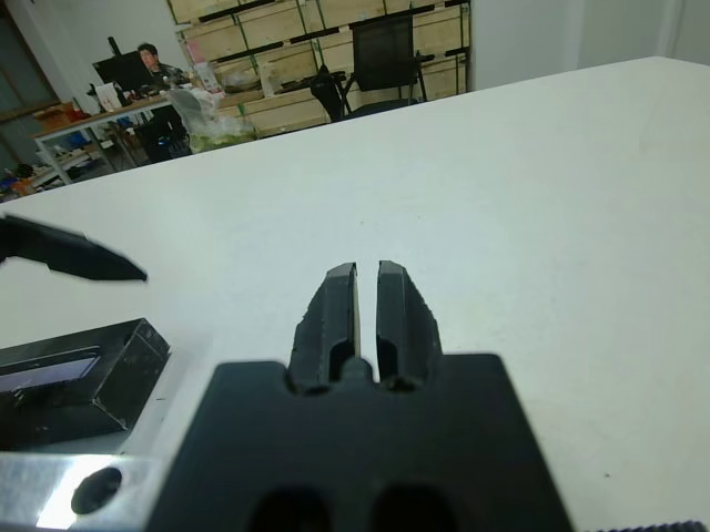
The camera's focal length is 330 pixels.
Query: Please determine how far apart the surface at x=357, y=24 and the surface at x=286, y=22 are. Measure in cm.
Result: approx. 59 centimeters
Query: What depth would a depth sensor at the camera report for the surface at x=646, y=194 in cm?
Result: approx. 23 centimeters
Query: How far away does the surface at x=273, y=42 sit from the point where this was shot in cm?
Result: approx. 247 centimeters
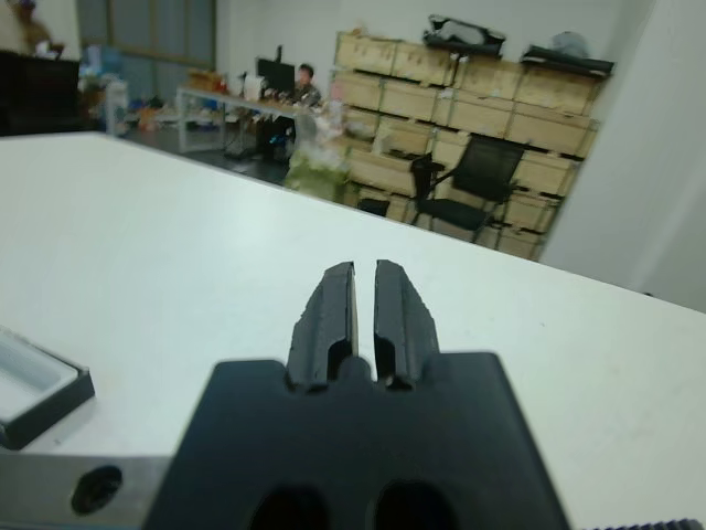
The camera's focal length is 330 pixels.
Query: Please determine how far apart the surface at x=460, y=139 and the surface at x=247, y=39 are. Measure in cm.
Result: approx. 318 centimeters
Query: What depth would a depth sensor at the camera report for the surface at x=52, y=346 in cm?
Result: approx. 23 centimeters
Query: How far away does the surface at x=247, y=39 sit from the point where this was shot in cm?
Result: approx. 392 centimeters
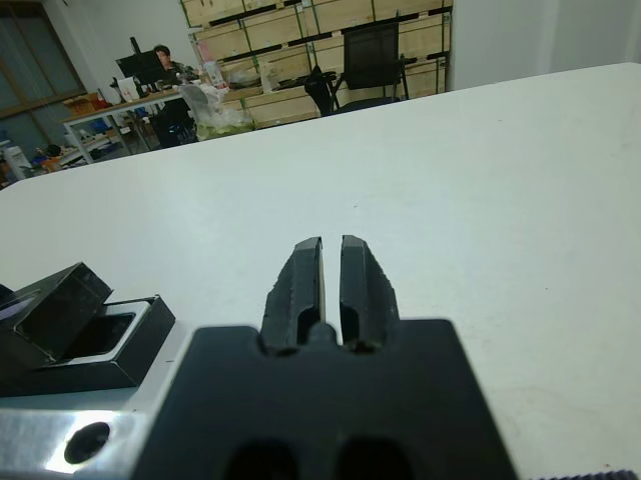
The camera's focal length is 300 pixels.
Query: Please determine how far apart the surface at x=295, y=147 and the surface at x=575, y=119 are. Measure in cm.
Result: approx. 36 centimeters
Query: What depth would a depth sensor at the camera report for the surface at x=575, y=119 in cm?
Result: approx. 34 centimeters
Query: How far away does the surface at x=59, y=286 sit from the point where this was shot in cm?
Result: approx. 15 centimeters
